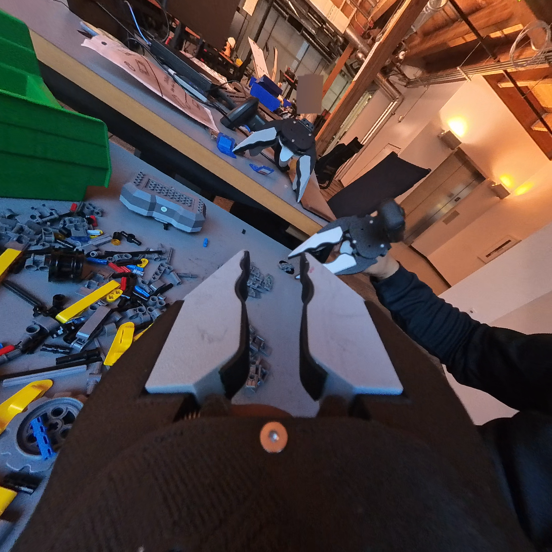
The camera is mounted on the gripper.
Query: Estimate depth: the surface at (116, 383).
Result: 2.5 inches
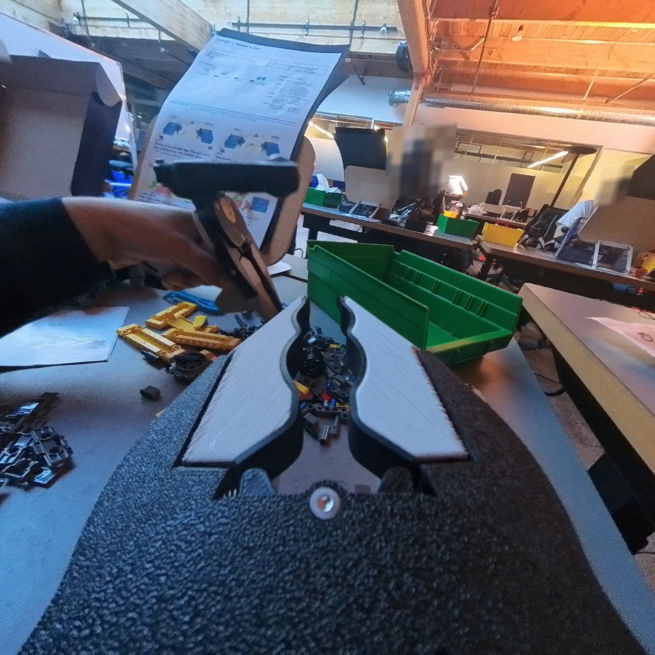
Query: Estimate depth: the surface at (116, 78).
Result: 96.7 inches
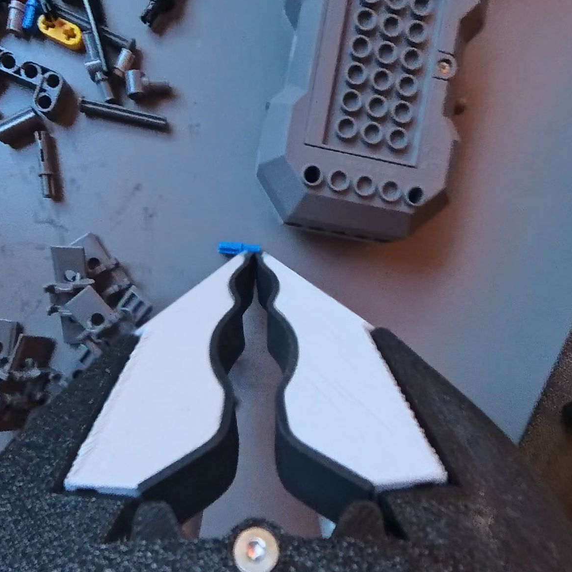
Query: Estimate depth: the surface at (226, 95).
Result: 6.1 inches
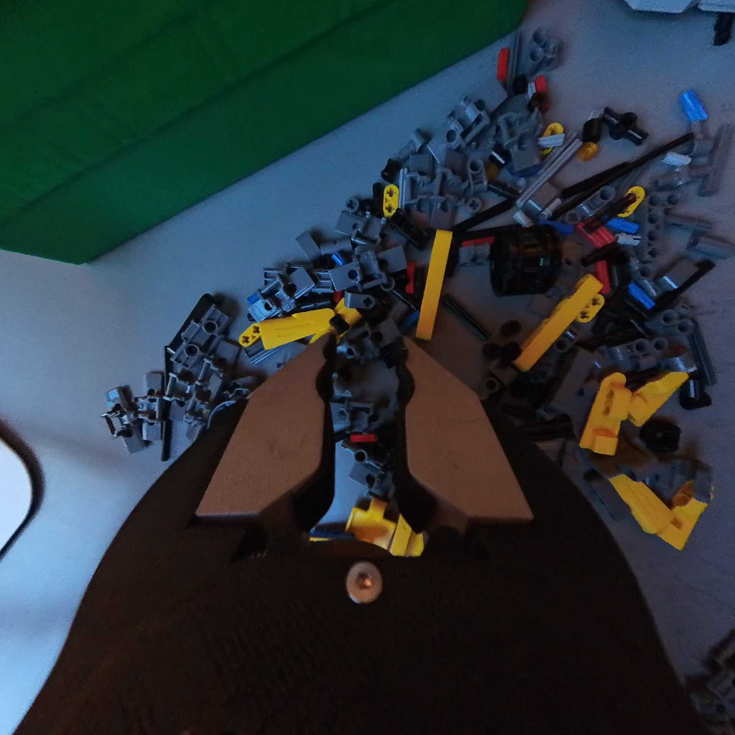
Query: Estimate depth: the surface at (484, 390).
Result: 6.1 inches
